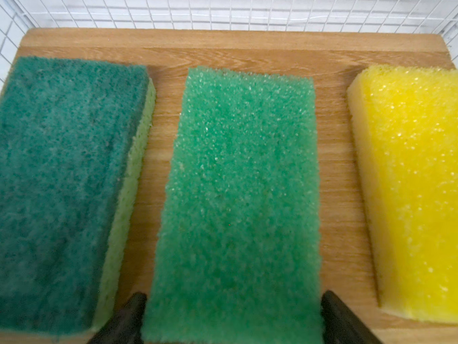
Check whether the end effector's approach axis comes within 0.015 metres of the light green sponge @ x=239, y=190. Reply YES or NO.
NO

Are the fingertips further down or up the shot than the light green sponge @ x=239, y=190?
down

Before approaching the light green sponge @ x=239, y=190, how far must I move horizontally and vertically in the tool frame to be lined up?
right by 0.004 metres / up by 0.035 metres

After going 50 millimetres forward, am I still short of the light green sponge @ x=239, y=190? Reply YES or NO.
NO

